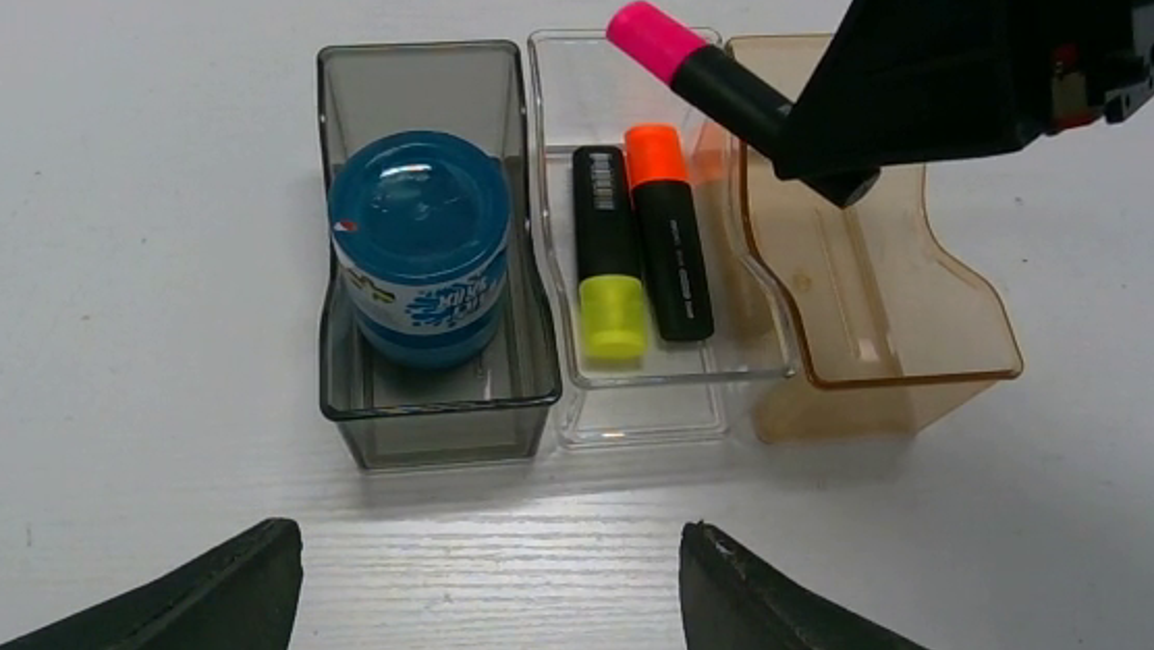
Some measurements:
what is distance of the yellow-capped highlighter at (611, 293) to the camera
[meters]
0.34m
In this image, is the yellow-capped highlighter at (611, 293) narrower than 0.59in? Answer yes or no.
no
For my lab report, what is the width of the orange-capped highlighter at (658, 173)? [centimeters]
3cm
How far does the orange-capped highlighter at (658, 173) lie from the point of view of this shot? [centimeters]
36cm
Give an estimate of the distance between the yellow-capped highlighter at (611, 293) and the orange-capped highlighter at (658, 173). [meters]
0.07m
